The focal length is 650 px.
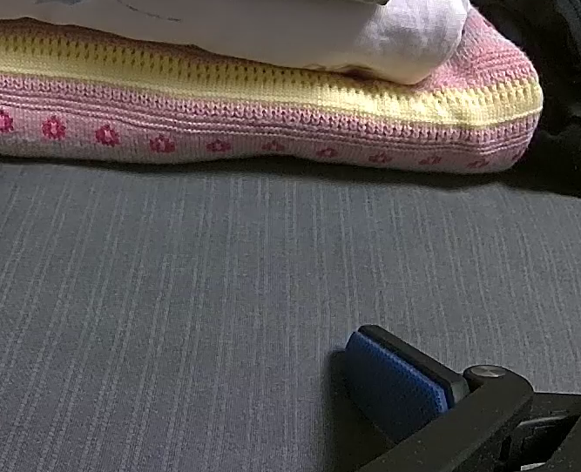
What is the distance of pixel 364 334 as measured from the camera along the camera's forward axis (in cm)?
14.0

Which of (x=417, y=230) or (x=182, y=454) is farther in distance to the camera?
(x=417, y=230)

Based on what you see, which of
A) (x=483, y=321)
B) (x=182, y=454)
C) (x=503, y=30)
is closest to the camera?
(x=182, y=454)

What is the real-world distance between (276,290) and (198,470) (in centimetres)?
5.4

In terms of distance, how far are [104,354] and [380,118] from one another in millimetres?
100

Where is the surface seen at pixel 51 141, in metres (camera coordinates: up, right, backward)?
(0.028, -0.070, -0.183)

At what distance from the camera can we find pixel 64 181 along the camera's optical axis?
0.607ft

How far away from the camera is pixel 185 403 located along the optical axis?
0.14 m

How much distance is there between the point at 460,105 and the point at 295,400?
3.86 inches

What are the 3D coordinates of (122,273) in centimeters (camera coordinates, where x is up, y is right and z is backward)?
(-1.0, -4.3, -16.3)

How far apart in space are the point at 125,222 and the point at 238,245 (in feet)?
0.10

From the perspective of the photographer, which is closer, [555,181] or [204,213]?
[204,213]

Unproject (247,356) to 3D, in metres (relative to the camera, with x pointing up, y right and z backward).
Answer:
(-0.028, -0.009, -0.151)

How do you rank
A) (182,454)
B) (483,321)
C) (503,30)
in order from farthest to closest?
(503,30), (483,321), (182,454)

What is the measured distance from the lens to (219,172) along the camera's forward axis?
0.648 ft

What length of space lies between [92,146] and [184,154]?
2.7cm

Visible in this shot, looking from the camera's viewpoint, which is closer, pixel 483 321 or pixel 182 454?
pixel 182 454

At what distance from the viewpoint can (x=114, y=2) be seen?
15.9cm

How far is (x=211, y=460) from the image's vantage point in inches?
5.10

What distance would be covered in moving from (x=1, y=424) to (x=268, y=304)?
71mm

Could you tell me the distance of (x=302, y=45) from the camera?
0.561ft

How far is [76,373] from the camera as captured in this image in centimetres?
13.9

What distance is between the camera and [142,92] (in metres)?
0.18
